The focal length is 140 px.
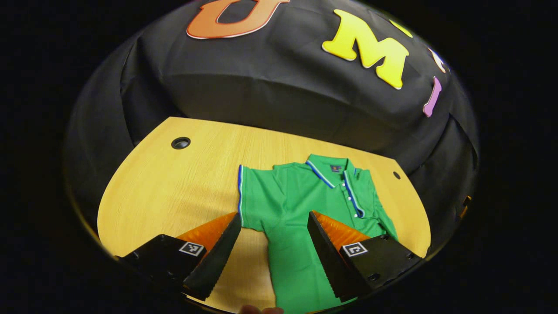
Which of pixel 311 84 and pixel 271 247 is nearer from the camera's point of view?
pixel 271 247

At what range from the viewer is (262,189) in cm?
24.6

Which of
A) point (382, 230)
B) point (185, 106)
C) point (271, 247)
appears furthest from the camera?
point (185, 106)

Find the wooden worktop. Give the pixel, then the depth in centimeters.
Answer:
(174, 182), 20.3 centimeters

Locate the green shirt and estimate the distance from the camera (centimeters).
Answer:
(296, 204), 24.0 centimeters

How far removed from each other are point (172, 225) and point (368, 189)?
1.435ft

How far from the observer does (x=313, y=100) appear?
0.350 m

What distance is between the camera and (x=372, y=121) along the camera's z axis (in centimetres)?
40.3

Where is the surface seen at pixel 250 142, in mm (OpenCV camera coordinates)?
(-72, -52, 352)

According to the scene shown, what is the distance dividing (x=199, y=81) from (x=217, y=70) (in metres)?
0.062

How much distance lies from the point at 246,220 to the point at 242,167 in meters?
0.120

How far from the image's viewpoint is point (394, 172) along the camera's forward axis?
447 mm

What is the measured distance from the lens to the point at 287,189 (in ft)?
0.859

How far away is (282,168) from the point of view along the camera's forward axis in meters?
0.300

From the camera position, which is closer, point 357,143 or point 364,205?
point 364,205

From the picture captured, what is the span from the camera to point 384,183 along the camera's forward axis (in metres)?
0.363

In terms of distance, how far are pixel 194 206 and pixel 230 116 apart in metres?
0.308

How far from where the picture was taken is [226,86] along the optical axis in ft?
1.010

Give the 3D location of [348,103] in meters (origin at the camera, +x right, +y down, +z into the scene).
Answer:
(0.213, -0.198, 0.351)
